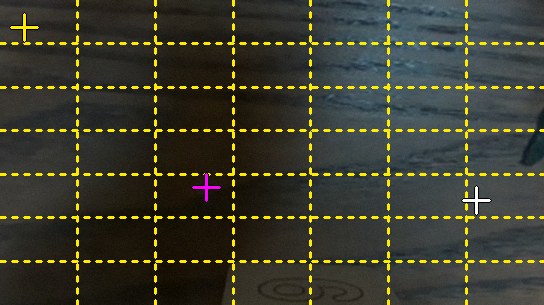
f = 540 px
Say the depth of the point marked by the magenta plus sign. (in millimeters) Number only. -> 103
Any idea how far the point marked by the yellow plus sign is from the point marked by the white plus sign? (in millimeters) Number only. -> 89
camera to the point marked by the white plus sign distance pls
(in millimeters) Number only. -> 103
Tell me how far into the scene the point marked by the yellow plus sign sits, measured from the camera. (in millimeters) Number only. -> 100
